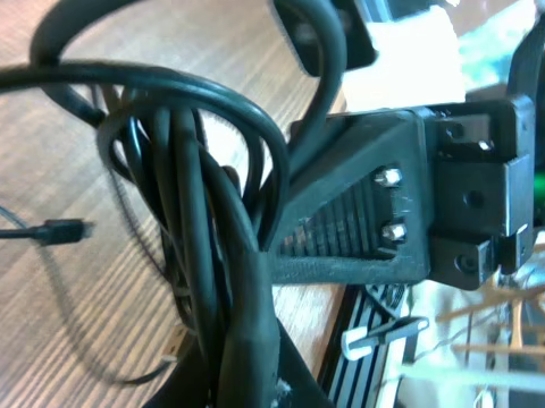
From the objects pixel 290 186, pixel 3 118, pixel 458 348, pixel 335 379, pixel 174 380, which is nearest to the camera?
pixel 174 380

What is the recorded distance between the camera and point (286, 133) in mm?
423

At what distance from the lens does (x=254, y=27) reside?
42.4 centimetres

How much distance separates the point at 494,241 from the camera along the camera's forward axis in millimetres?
140

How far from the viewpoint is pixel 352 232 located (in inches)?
5.42

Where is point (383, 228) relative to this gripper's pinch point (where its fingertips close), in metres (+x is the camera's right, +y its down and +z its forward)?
(0.049, -0.025, 0.045)

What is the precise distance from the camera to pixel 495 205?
133 mm

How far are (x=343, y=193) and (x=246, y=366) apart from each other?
0.268 feet

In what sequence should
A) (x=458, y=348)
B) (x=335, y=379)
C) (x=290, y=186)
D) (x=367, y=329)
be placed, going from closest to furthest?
(x=290, y=186)
(x=335, y=379)
(x=367, y=329)
(x=458, y=348)

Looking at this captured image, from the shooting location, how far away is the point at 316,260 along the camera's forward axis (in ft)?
0.43

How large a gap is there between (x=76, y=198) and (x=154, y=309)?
98 mm

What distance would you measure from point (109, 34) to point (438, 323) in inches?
88.66

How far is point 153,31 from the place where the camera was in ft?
1.08

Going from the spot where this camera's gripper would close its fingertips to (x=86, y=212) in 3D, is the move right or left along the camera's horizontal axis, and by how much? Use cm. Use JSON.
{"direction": "left", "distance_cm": 12.3}

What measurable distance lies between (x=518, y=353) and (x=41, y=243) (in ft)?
8.87

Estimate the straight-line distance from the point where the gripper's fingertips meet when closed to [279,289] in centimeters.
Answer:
26.2

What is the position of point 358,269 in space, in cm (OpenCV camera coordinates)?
(3.1, 2.4, 13.7)

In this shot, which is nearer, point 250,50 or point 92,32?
point 92,32

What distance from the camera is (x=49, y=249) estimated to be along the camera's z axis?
230 millimetres

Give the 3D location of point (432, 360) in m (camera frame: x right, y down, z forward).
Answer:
(0.828, 0.821, 1.971)

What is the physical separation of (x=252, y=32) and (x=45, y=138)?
267 mm

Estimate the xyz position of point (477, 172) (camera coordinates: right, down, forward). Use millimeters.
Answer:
(71, -11, 134)

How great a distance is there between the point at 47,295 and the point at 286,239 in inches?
7.17

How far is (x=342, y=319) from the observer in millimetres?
389

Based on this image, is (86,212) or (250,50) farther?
(250,50)

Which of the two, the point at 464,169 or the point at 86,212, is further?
the point at 86,212

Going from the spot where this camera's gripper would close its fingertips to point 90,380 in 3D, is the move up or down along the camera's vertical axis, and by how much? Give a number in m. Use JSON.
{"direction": "down", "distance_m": 0.080}
